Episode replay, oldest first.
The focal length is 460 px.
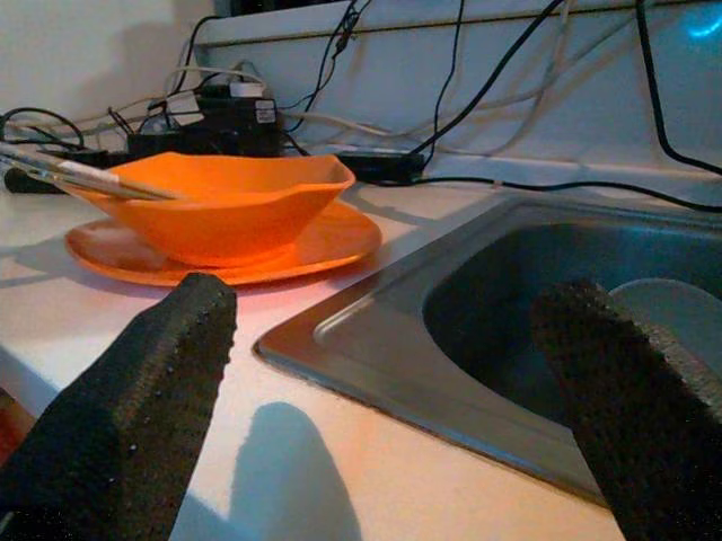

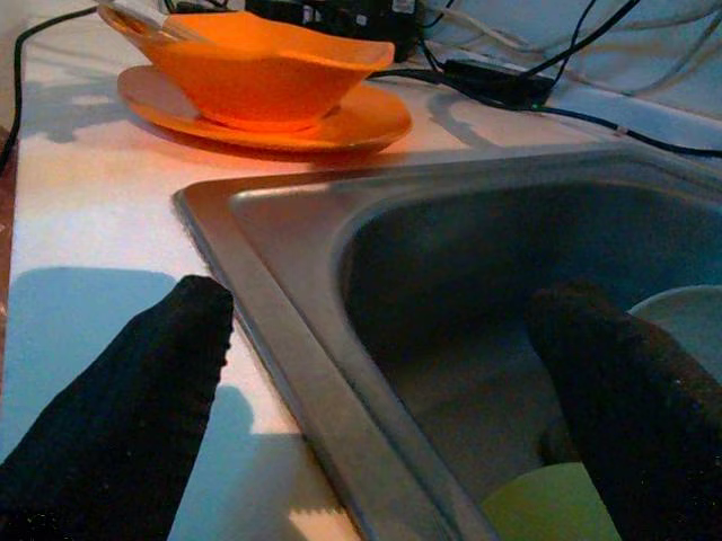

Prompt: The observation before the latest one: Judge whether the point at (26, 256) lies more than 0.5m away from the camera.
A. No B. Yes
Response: A.

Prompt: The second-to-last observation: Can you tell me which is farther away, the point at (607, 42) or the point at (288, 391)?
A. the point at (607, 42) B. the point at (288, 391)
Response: A.

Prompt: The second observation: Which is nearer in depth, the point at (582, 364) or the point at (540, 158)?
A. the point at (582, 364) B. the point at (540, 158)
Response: A.

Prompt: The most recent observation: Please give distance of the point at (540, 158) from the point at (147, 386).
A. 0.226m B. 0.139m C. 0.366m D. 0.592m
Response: C.

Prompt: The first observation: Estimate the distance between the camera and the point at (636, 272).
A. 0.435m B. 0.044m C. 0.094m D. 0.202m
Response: A.

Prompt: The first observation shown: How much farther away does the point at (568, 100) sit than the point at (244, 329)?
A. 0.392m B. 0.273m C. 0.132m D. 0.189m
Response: B.

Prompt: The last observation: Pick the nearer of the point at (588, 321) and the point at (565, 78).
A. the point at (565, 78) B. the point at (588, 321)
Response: B.

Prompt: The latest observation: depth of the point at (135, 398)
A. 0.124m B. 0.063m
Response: B.

